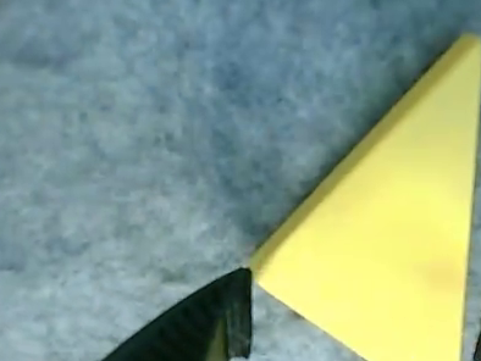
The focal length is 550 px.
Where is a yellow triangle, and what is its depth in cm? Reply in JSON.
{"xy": [368, 228], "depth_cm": 12.1}
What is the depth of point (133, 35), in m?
0.110
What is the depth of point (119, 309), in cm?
13.4
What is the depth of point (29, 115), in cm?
11.4
